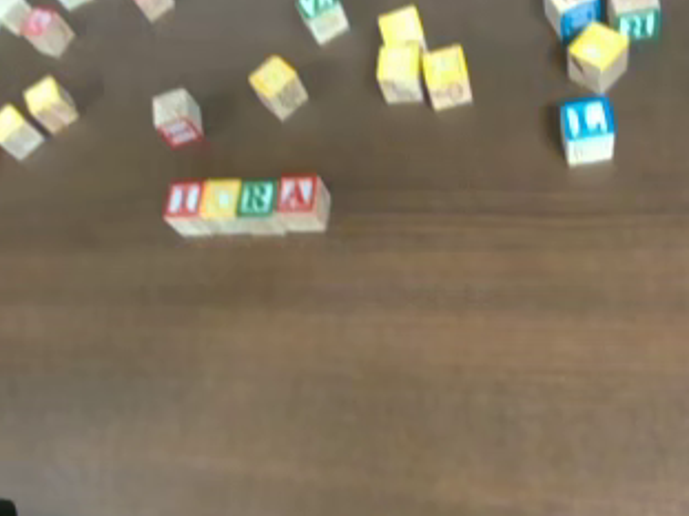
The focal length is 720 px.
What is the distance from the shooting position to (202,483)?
0.478m

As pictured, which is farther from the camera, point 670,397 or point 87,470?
point 87,470

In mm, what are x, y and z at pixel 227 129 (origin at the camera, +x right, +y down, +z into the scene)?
(-98, -108, 602)

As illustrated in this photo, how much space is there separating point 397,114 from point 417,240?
0.366ft

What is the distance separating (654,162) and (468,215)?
0.423 feet

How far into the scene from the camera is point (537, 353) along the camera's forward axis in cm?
45.2

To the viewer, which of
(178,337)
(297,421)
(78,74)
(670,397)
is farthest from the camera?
(78,74)

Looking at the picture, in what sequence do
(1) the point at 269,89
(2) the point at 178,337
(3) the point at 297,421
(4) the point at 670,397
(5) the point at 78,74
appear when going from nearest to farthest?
(4) the point at 670,397 → (3) the point at 297,421 → (2) the point at 178,337 → (1) the point at 269,89 → (5) the point at 78,74

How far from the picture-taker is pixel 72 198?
61.9 cm

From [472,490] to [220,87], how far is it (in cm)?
39.3

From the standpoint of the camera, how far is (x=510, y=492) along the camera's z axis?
423mm

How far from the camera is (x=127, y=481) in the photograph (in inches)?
19.47

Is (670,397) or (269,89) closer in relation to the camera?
(670,397)

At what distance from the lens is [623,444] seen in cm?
41.7

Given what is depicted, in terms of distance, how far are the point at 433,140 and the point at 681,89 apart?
17.6cm

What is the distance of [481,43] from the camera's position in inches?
22.26

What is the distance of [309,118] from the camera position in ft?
1.912

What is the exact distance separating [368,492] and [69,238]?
1.089 feet

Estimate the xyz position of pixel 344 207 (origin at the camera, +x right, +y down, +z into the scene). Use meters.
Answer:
(0.000, -0.038, 0.537)

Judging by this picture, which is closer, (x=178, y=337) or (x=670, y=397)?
(x=670, y=397)

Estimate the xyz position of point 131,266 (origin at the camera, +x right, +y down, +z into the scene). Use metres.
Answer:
(-0.169, 0.007, 0.570)

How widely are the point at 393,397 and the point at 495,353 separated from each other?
0.234 feet

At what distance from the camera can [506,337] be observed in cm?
46.2
